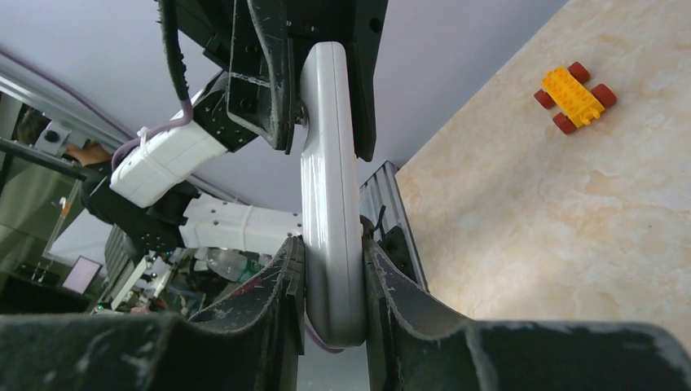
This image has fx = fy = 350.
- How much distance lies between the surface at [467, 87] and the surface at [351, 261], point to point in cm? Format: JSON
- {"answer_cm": 65.5}
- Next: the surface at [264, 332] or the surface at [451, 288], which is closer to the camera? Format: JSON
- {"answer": "surface at [264, 332]"}
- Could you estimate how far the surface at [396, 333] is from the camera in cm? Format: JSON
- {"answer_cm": 6.1}
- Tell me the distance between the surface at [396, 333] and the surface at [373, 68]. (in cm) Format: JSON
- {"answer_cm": 14.6}
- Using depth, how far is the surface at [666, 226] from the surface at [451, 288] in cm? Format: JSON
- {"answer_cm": 23.2}
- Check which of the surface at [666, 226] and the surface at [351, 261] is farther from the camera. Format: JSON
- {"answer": "surface at [666, 226]"}
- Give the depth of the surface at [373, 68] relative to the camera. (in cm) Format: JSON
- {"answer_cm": 17.6}
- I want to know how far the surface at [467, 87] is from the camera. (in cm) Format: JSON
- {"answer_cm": 68.6}
